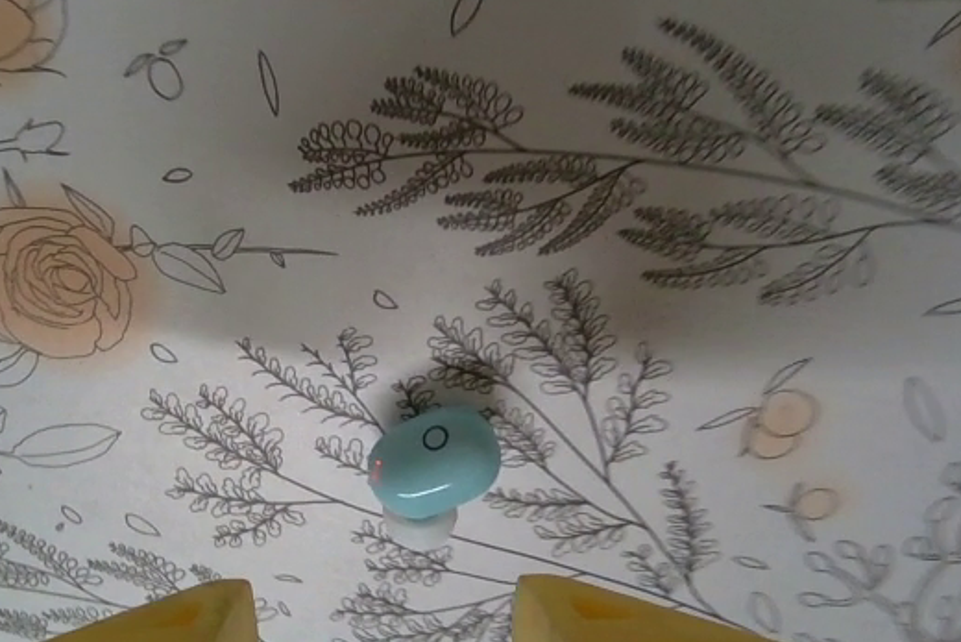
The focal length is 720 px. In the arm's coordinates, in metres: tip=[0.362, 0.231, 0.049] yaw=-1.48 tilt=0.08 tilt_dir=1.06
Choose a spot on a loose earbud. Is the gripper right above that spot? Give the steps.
Loose earbud: at (431, 457)
Going straight down, the gripper lands at: (392, 505)
Gap right in the picture ≈ 0.006 m
Gap up in the picture ≈ 0.010 m
Picture right, in the arm's axes = (cos(yaw), sin(yaw)) = (cos(-1.48), sin(-1.48)) = (0.091, -0.996)
Picture up, in the arm's axes = (-sin(yaw), cos(yaw)) = (0.996, 0.091)
Move = gap right * picture right + gap up * picture up = 0.006 * (0.091, -0.996) + 0.010 * (0.996, 0.091) = (0.011, -0.005) m
New position = tip + move = (0.362, 0.231) + (0.011, -0.005) = (0.373, 0.226) m
Distance to move = sqrt(0.011^2 + (-0.005)^2) = 0.012 m
Lined up (within 0.02 m)? 0.012 < 0.02, so yes
